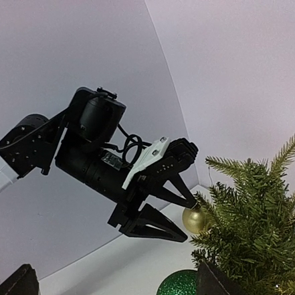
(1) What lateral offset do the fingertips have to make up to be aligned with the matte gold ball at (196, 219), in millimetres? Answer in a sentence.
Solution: The lateral shift required before the jaws line up with the matte gold ball at (196, 219) is 129 millimetres right.
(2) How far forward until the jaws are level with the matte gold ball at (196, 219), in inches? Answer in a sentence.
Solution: Measured along the approach axis, the fingertips are short of the matte gold ball at (196, 219) by 8.2 inches.
